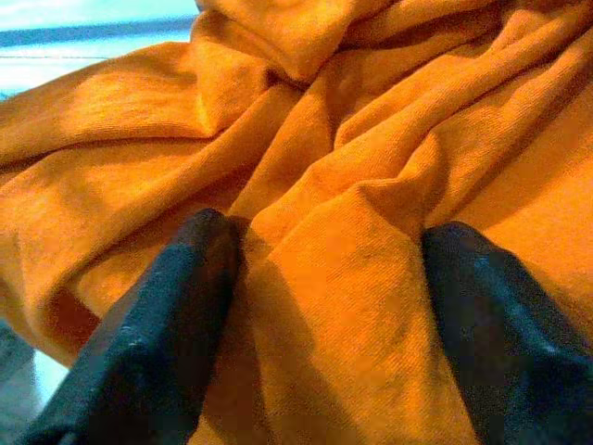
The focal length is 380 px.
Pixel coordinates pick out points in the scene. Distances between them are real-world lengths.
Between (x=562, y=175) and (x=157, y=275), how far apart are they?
99mm

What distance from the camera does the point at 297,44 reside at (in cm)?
10.1

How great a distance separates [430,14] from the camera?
0.101m

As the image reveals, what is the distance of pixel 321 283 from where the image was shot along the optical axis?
0.081 m

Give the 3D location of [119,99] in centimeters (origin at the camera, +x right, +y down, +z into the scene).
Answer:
(-5.3, -3.5, 10.9)

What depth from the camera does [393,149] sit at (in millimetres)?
93

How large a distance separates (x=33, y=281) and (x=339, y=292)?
76mm

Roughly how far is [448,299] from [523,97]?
5.8 centimetres

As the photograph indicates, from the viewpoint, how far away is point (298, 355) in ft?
0.254

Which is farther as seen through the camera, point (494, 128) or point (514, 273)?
point (494, 128)

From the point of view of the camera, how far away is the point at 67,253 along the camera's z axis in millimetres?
92

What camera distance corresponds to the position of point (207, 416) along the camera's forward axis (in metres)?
0.079

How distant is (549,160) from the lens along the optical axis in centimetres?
9.6

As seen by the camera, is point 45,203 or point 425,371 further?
point 45,203

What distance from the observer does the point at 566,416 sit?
55 millimetres

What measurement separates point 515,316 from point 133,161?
98mm

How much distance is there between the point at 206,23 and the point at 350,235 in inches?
3.37

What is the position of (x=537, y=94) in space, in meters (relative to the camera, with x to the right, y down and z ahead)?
(0.062, -0.032, 0.096)

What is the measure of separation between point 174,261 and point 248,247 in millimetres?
27

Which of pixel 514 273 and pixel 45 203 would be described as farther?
pixel 45 203

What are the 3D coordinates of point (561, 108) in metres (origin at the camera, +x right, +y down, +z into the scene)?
(0.069, -0.029, 0.097)
